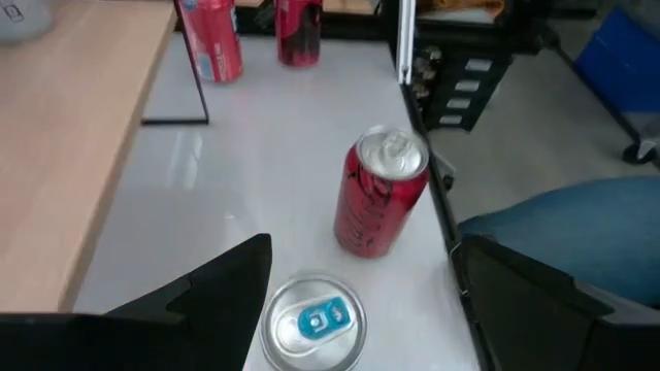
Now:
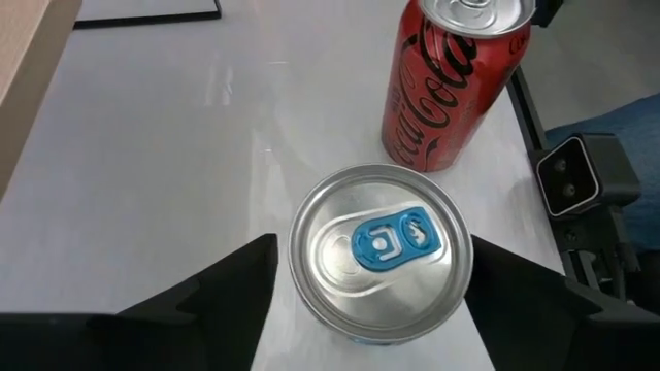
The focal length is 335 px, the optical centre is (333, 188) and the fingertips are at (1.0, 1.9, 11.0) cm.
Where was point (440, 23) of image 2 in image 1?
[369, 168]
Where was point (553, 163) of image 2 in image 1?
[458, 253]
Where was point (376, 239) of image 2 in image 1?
[313, 319]
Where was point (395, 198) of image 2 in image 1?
[325, 292]
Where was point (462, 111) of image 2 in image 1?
[388, 221]
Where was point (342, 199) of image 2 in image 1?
[293, 293]
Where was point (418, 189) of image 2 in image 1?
[339, 286]
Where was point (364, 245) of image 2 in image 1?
[306, 323]
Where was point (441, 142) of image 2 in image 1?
[376, 240]
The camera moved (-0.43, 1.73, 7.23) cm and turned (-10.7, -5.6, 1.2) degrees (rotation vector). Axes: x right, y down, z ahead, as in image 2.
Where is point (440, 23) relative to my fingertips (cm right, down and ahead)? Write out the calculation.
In image 1: (369, 168)
Lens distortion: small
Corrected for the turn = (369, 168) rotated by (10.7, 5.6, -1.2) degrees = (403, 102)
Parallax in y = 102 − 23 = 79 px
Pixels from centre = 102 − 188 = -86 px
Depth = (focal length × move down − pixels from centre × move ahead) / parallax = (335 × 1.73 − (-86) × 7.23) / 79 = (579.55 − (-621.78)) / 79 = 1201.33 / 79 = 15.2 cm
Right of the camera = (x − centre x) × depth / focal length = (440 − 333) × 15.2 / 335 = 4.9 cm
Down from the camera = (y − centre y) × depth / focal length = (23 − 188) × 15.2 / 335 = -7.5 cm
Offset = (right, down, depth) − fingertips = (4.9, -7.5, 15.2) − (1.0, 1.9, 11.0) = (3.9, -9.4, 4.2) cm
Between the fingers? no
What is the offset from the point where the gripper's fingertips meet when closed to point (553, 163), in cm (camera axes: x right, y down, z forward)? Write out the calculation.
In image 1: (458, 253)
Lens distortion: small
Corrected for the turn = (458, 253) rotated by (10.7, 5.6, -1.2) degrees = (495, 188)
Parallax in x = 495 − 553 = -58 px
Pixels from centre = 495 − 333 = 162 px
Depth = (focal length × move right − pixels from centre × move ahead) / parallax = (335 × (-0.43) − 162 × 7.23) / (-58) = (-144.05 − 1171.26) / (-58) = -1315.31 / (-58) = 22.7 cm
Right of the camera ≈ 15.1 cm
Down from the camera ≈ -1.7 cm
Offset = (right, down, depth) − fingertips = (15.1, -1.7, 22.7) − (1.0, 1.9, 11.0) = (14.1, -3.6, 11.7) cm
Between the fingers? no
